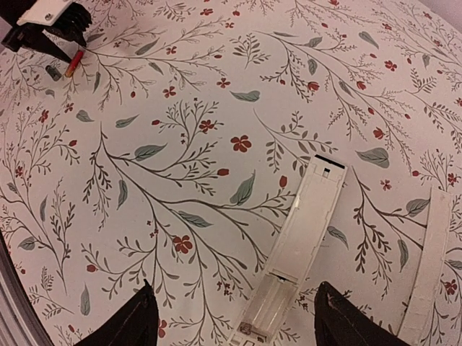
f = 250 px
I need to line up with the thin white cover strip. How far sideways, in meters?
0.179m to the right

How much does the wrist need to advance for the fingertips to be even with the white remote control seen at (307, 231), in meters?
Roughly 0.062m

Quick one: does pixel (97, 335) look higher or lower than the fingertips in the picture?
Lower

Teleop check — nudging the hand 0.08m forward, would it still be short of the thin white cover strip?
No

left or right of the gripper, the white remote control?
Right

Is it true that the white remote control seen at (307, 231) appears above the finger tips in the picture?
Yes

